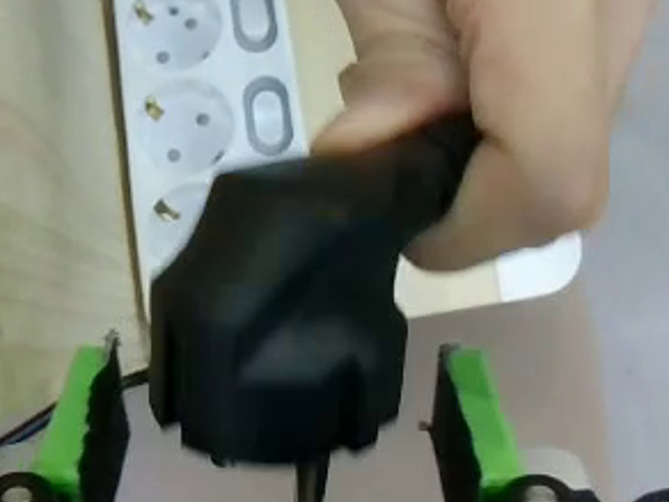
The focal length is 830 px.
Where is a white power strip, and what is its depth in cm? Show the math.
Pixel: (209, 81)
Opposite edges: (121, 103), (297, 84)
Size in the image = √((297 - 121)² + (103 - 84)²) = 177 px
True size ≈ 6.9 cm
Depth = focal length · true size / size in the image = 830 · 6.9 / 177 = 32.4 cm
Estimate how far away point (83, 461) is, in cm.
11.3
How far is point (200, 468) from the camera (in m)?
0.378
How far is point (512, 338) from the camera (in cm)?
38.6
